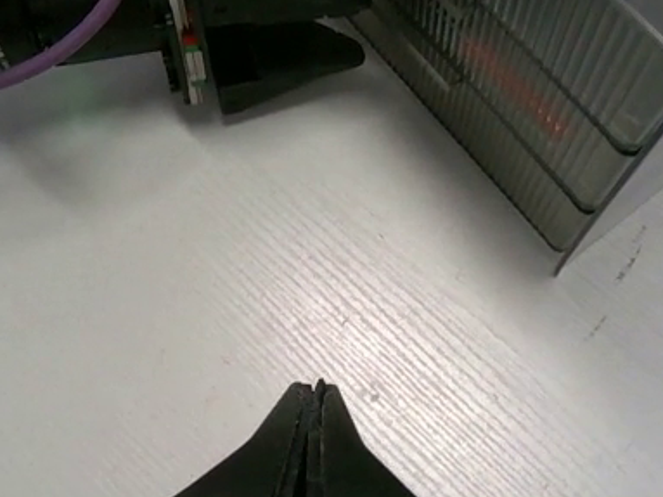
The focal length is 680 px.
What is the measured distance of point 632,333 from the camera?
0.33m

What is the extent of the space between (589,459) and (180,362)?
7.97 inches

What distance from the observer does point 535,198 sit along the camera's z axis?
1.075 feet

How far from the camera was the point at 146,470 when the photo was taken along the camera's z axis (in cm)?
31.8

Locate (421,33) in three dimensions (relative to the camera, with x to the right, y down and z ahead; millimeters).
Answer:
(43, -101, 332)

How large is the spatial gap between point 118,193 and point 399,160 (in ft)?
0.50

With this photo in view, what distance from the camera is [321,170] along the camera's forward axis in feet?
1.22

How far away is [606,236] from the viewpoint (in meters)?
0.34

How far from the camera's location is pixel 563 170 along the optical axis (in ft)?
0.95

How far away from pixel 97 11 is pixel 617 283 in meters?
0.27

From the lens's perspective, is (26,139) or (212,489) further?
(26,139)

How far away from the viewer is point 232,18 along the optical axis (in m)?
0.32

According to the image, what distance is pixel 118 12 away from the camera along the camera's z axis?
317 millimetres

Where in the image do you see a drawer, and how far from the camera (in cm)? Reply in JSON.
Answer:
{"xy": [508, 82], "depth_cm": 28.9}

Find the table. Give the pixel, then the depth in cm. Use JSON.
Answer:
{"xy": [179, 307], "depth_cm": 34.8}

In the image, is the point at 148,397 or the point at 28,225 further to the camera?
the point at 28,225

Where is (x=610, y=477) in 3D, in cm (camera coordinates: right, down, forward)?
(12.9, 10.5, 30.1)

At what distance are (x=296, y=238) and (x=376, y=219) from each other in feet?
0.14

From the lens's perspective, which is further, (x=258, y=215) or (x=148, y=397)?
(x=258, y=215)
